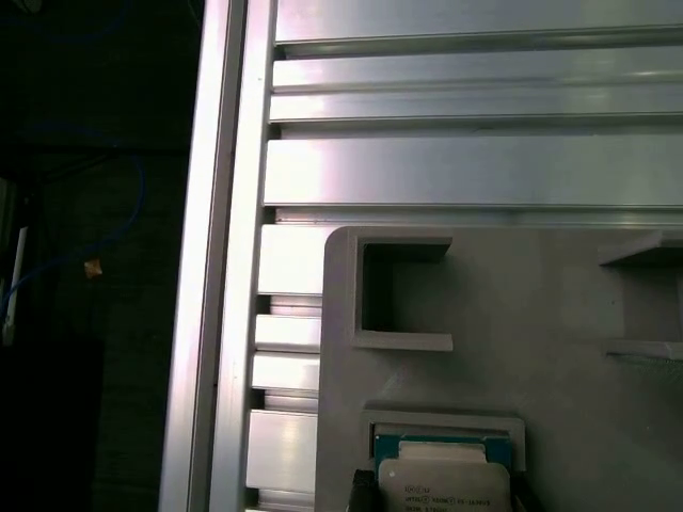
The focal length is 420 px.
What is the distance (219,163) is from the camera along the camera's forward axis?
179 millimetres

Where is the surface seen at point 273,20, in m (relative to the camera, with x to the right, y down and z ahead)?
(-0.030, -0.106, 0.185)

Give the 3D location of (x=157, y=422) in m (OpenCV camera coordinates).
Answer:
(-0.412, 0.365, 0.941)

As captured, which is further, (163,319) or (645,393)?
(163,319)

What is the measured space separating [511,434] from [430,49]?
0.510 ft

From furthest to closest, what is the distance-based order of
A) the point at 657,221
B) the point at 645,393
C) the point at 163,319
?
1. the point at 163,319
2. the point at 657,221
3. the point at 645,393

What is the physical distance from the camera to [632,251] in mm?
137

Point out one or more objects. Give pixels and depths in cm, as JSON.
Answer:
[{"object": "cpu", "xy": [443, 474], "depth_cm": 12.9}]

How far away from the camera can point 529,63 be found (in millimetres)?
176

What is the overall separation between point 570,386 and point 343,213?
4.24 inches

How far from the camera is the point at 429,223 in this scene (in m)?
0.17

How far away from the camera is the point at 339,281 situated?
15.7 centimetres

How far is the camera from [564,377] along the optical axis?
151 mm

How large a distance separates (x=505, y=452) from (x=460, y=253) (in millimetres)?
70

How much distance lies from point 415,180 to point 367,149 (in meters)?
0.02

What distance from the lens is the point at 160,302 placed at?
3.187 ft

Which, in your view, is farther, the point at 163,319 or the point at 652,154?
the point at 163,319

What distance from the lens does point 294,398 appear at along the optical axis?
16.9 cm
